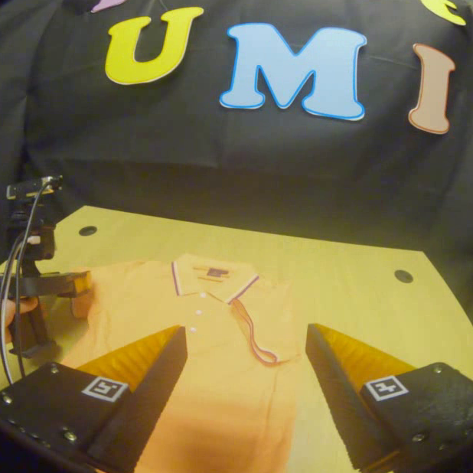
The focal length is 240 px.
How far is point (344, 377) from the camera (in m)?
0.082
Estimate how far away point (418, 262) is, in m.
0.539
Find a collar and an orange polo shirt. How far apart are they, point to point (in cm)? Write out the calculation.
Collar: pixel (220, 278), depth ≈ 45.0 cm
Orange polo shirt: pixel (227, 314), depth ≈ 37.6 cm
Offset in the image plane ≈ 5.6 cm
Depth offset = 45.0 − 37.6 = 7.4 cm
Distance = √(offset in the image plane² + depth offset²) = √(5.6² + 7.4²) = 9.3 cm
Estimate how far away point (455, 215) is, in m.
0.535
